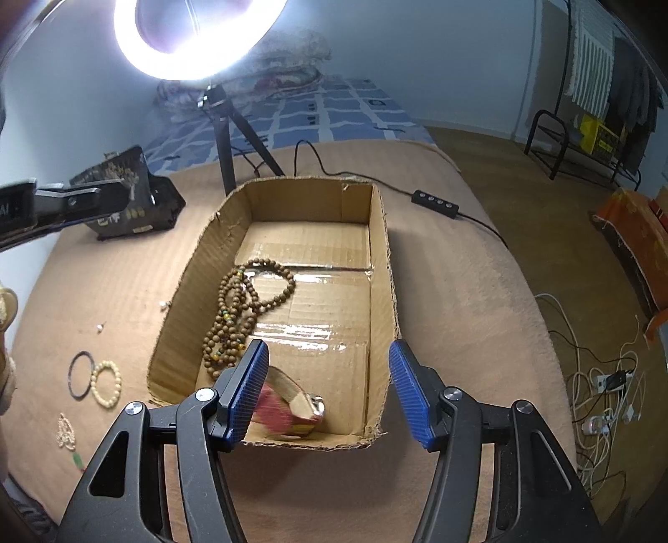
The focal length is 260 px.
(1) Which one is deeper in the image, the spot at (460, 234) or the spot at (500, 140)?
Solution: the spot at (500, 140)
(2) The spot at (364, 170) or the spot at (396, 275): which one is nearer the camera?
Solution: the spot at (396, 275)
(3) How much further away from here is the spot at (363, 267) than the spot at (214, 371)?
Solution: ~68 millimeters
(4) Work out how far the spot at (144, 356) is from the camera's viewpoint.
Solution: ~221 millimeters
